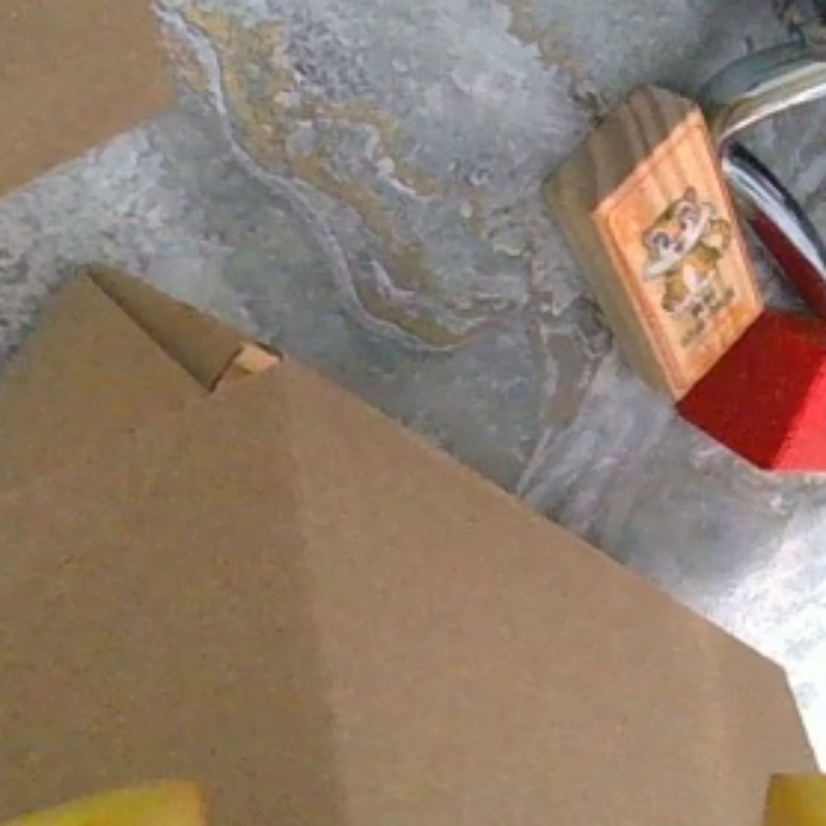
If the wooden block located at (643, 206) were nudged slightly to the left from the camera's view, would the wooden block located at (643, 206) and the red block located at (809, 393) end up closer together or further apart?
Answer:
further apart
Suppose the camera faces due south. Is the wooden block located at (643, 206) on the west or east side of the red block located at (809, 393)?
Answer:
east
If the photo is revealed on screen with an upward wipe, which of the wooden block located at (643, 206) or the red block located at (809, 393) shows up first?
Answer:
the red block
